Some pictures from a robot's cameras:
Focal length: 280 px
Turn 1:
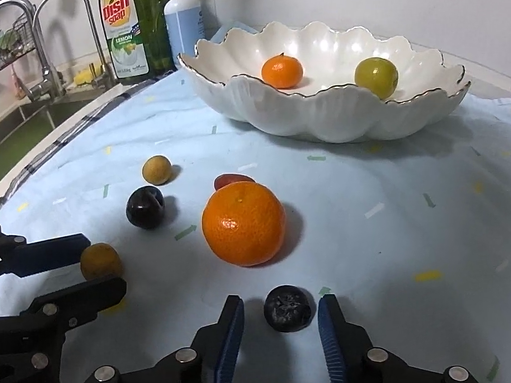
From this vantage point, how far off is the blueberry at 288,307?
Approximately 12.0 centimetres.

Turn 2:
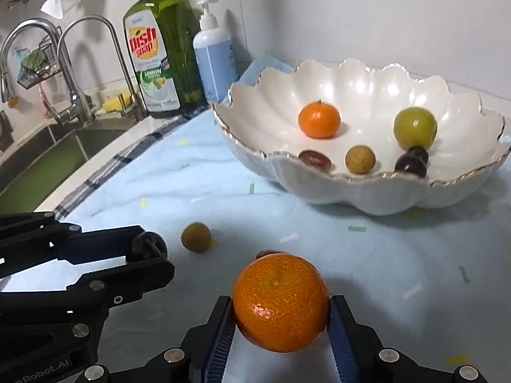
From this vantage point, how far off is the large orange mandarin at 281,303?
Around 10.5 centimetres.

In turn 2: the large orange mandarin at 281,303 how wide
I'd say 4.0 centimetres.

